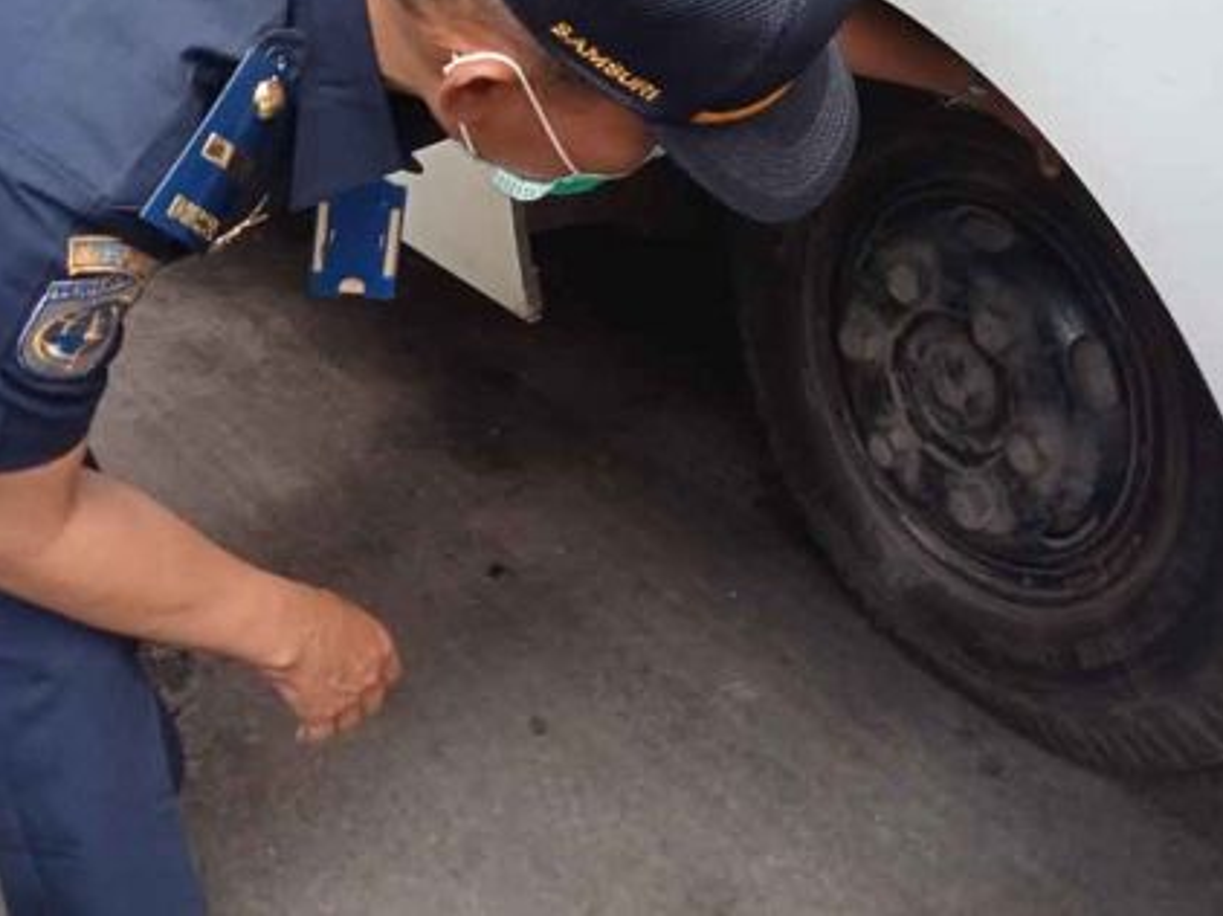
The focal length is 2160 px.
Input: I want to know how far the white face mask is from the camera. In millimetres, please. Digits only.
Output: 1081
